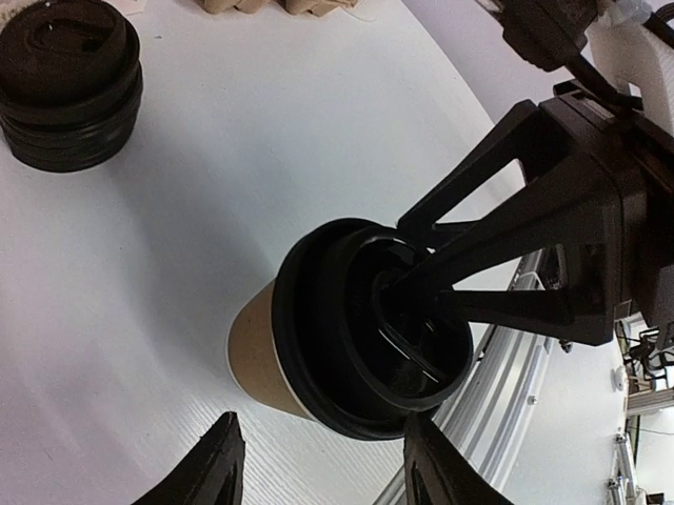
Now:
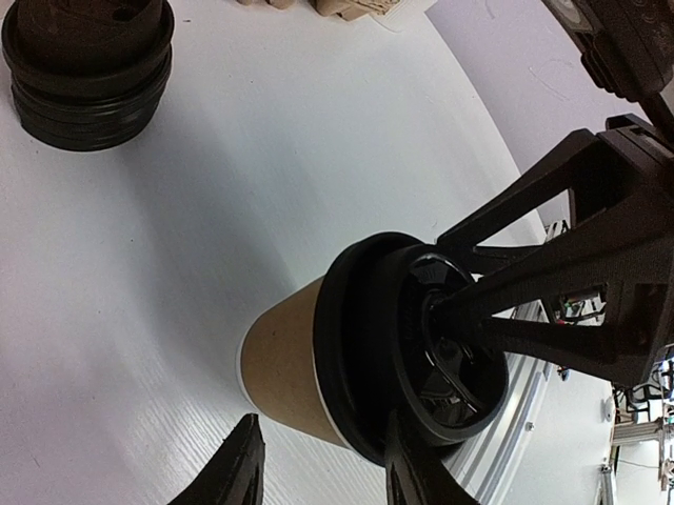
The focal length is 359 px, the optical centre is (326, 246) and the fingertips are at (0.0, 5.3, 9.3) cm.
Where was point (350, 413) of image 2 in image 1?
[310, 390]
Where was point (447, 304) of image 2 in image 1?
[402, 282]
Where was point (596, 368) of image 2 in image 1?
[556, 330]
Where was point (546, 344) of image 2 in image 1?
[505, 312]
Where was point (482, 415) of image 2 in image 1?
[444, 384]
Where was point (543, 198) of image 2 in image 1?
[492, 171]
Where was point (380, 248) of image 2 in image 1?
[332, 235]
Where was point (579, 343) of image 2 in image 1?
[537, 308]
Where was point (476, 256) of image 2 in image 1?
[436, 233]
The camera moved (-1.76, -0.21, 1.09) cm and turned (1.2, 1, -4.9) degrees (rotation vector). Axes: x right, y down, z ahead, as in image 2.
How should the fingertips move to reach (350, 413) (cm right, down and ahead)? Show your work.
In image 1: (310, 390)
Lens distortion: significant, but it mostly cancels in the depth
Corrected for the turn = (310, 390) rotated by (-1.2, -1, 4.9) degrees = (291, 397)
Disparity in x = 291 - 350 = -59 px
Pixels from centre = 291 - 326 = -35 px
Depth = (focal length × move right - pixels from centre × move ahead) / disparity = (359 × (-1.76) - (-35) × 1.09) / (-59) = (-631.84 - (-38.15)) / (-59) = -593.69 / (-59) = 10.1 cm
Right of the camera ≈ 0.7 cm
Down from the camera ≈ 5.1 cm
Offset = (right, down, depth) - fingertips = (0.7, 5.1, 10.1) - (0.0, 5.3, 9.3) = (0.7, -0.2, 0.8) cm
Between the fingers? maybe
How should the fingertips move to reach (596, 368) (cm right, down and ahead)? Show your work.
In image 1: (556, 330)
Lens distortion: too large to triangulate
Estimated depth ≈ 8.9 cm
Right of the camera ≈ 8.8 cm
Down from the camera ≈ 4.0 cm
Offset = (right, down, depth) - fingertips = (8.8, 4.0, 8.9) - (0.0, 5.3, 9.3) = (8.8, -1.3, -0.4) cm
Between the fingers? no
